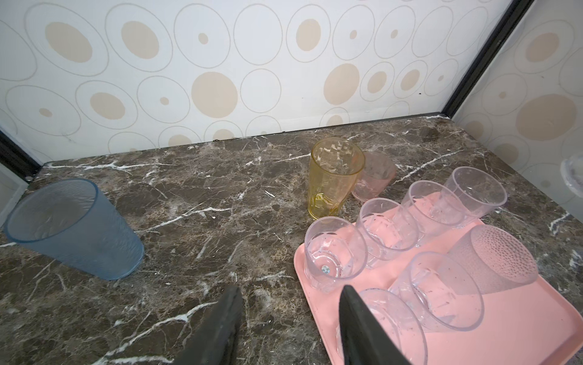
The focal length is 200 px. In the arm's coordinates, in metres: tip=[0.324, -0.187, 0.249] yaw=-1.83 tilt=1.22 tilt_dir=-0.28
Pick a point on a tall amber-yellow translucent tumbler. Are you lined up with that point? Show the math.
Tall amber-yellow translucent tumbler: pixel (337, 158)
Going straight down, the gripper lands at: (276, 358)
Gap right in the image ~ 0.092 m
Gap up in the image ~ 0.241 m
Image right, in the arm's axes = (cos(yaw), sin(yaw)) = (cos(-1.83), sin(-1.83)) = (-0.256, -0.967)
Image up, in the arm's axes = (-sin(yaw), cos(yaw)) = (0.967, -0.256)
Move = gap right * image right + gap up * image up = 0.092 * (-0.256, -0.967) + 0.241 * (0.967, -0.256) = (0.209, -0.151) m
Goal = tip + move = (0.324, -0.187) + (0.209, -0.151) = (0.533, -0.338) m
Distance to move = sqrt(0.209**2 + (-0.151)**2) = 0.258 m
Lined up (within 0.02 m)? 0.258 >= 0.02, so no
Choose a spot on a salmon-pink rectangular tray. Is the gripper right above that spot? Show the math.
Salmon-pink rectangular tray: pixel (529, 331)
Going straight down, the gripper lands at: (276, 358)
Gap right in the image ~ 0.370 m
Gap up in the image ~ 0.029 m
Image right, in the arm's axes = (cos(yaw), sin(yaw)) = (cos(-1.83), sin(-1.83)) = (-0.256, -0.967)
Image up, in the arm's axes = (-sin(yaw), cos(yaw)) = (0.967, -0.256)
Move = gap right * image right + gap up * image up = 0.370 * (-0.256, -0.967) + 0.029 * (0.967, -0.256) = (-0.067, -0.365) m
Goal = tip + move = (0.324, -0.187) + (-0.067, -0.365) = (0.257, -0.552) m
Distance to move = sqrt((-0.067)**2 + (-0.365)**2) = 0.371 m
Lined up (within 0.02 m)? 0.371 >= 0.02, so no
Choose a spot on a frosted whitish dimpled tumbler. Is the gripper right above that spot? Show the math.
Frosted whitish dimpled tumbler: pixel (490, 254)
Going straight down, the gripper lands at: (276, 358)
Gap right in the image ~ 0.277 m
Gap up in the image ~ 0.092 m
Image right, in the arm's axes = (cos(yaw), sin(yaw)) = (cos(-1.83), sin(-1.83)) = (-0.256, -0.967)
Image up, in the arm's axes = (-sin(yaw), cos(yaw)) = (0.967, -0.256)
Move = gap right * image right + gap up * image up = 0.277 * (-0.256, -0.967) + 0.092 * (0.967, -0.256) = (0.018, -0.291) m
Goal = tip + move = (0.324, -0.187) + (0.018, -0.291) = (0.342, -0.478) m
Distance to move = sqrt(0.018**2 + (-0.291)**2) = 0.292 m
Lined up (within 0.02 m)? 0.292 >= 0.02, so no
